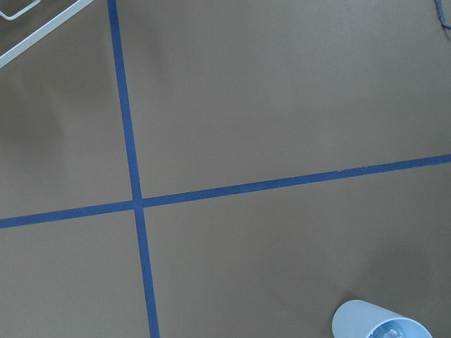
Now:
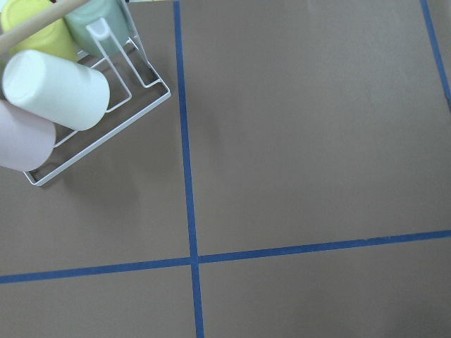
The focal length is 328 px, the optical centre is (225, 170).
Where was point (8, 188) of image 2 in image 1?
out of view
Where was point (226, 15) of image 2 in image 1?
out of view
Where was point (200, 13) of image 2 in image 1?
out of view
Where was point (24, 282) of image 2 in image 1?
out of view
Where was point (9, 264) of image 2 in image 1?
out of view
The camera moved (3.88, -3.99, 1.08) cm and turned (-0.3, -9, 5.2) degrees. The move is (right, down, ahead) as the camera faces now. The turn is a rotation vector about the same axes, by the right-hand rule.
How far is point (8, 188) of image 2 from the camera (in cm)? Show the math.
Match in image 1: out of view, so can't triangulate
Depth: about 42.5 cm
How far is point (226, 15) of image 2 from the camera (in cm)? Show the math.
Match in image 1: out of view, so can't triangulate
Depth: about 43.2 cm
